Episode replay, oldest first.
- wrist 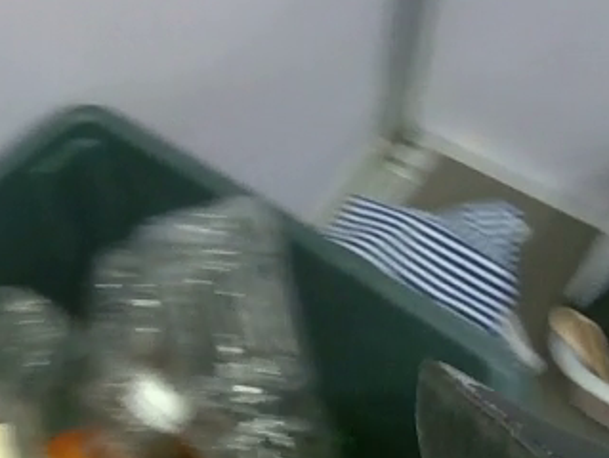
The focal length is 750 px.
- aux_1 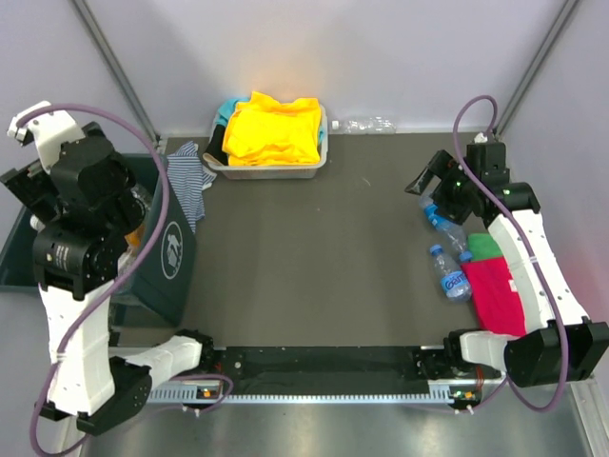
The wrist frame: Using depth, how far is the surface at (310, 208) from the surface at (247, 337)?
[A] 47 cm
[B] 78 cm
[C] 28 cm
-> [A]
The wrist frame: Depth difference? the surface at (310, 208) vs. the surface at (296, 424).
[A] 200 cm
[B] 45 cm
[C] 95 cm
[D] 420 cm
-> [B]
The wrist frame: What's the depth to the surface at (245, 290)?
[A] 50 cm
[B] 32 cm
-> [B]
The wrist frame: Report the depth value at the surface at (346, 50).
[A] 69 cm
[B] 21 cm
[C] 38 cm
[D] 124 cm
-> [A]
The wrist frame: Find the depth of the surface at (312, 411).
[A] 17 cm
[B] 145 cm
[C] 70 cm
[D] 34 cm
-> [D]
